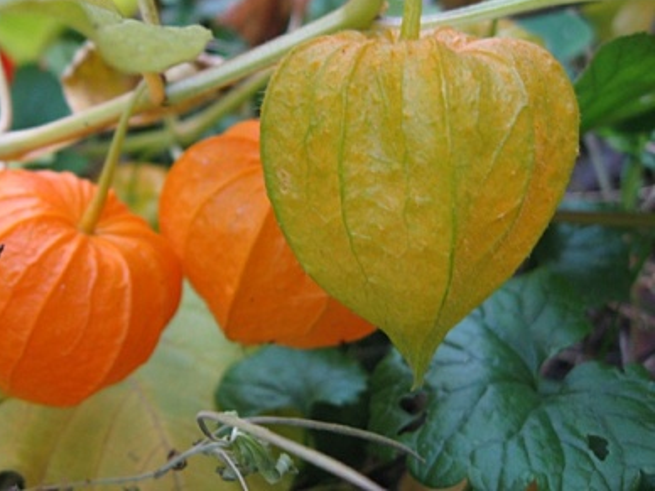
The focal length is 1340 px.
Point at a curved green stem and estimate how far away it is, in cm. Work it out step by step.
Pixel: (110, 166)
Edge pixels: (86, 233), (144, 81)
Size in the image = sqrt((144 - 86)^2 + (233 - 81)^2) = 163 px
Physical size ≈ 3.2 cm
Depth = focal length * physical size / size in the image = 1340 * 3.2 / 163 = 26.3 cm
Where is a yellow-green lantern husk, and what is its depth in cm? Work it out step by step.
Pixel: (417, 171)
Edge pixels: (323, 285), (519, 43)
Size in the image = sqrt((519 - 323)^2 + (285 - 43)^2) = 311 px
Physical size ≈ 4.9 cm
Depth = focal length * physical size / size in the image = 1340 * 4.9 / 311 = 21.1 cm
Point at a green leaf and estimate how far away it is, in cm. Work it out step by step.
Pixel: (291, 380)
Edge pixels: (216, 390), (365, 375)
Size in the image = sqrt((365 - 216)^2 + (390 - 375)^2) = 150 px
Physical size ≈ 3.2 cm
Depth = focal length * physical size / size in the image = 1340 * 3.2 / 150 = 28.6 cm
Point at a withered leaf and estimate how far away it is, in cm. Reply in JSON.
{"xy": [270, 4], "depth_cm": 45.1}
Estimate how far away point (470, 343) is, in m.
0.267
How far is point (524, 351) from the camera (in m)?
0.269
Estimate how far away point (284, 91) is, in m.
0.217
